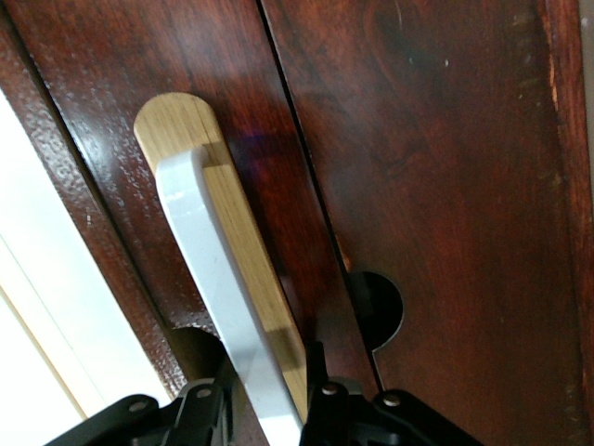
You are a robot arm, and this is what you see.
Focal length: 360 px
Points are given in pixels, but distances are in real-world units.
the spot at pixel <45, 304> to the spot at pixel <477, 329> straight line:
19.2 cm
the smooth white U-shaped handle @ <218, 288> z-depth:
11.8 cm
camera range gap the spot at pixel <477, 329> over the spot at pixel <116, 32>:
4.7 cm
